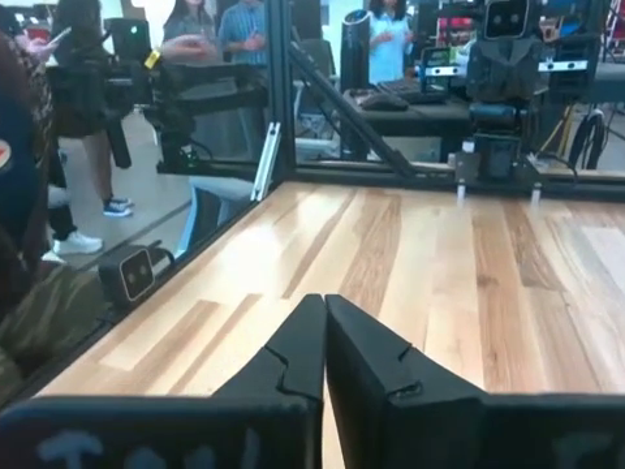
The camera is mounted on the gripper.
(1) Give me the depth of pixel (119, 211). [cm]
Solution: 287.8
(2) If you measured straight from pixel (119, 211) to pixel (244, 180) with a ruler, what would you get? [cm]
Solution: 239.6
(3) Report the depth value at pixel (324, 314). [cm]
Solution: 9.1
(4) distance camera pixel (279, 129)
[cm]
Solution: 74.1
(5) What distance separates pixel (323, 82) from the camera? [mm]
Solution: 707
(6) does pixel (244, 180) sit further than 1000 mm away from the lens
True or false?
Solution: False
